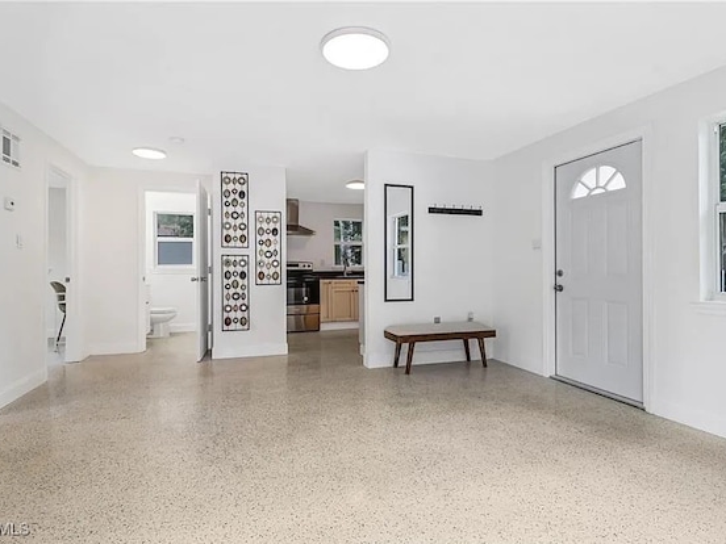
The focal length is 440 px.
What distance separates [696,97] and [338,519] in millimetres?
3263

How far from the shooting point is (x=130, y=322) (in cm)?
539

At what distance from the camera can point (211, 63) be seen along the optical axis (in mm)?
2594

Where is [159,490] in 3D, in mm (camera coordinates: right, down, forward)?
(-936, 1009, 2008)

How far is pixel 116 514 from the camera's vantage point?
5.95 ft

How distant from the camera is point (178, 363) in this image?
481cm

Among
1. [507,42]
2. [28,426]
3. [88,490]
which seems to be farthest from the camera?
[28,426]

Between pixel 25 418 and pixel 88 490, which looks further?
pixel 25 418

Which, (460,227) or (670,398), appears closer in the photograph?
(670,398)

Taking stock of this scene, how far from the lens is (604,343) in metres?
3.62

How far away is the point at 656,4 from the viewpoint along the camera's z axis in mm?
2049

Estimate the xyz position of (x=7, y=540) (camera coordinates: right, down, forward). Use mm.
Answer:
(-1341, 1014, 1642)

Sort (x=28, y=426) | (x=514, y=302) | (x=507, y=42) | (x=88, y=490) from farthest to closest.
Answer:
(x=514, y=302), (x=28, y=426), (x=507, y=42), (x=88, y=490)

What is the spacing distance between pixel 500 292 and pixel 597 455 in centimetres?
260

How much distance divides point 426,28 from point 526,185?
8.55ft

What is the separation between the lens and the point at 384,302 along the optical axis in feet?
15.1

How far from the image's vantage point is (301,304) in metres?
7.23

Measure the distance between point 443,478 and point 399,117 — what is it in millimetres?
2689

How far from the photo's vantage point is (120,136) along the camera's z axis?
402 centimetres

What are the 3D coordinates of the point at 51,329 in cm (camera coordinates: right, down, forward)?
(-465, 86, 651)

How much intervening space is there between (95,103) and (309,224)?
16.3 feet

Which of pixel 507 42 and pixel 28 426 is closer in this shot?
pixel 507 42

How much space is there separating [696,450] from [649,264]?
1256 mm
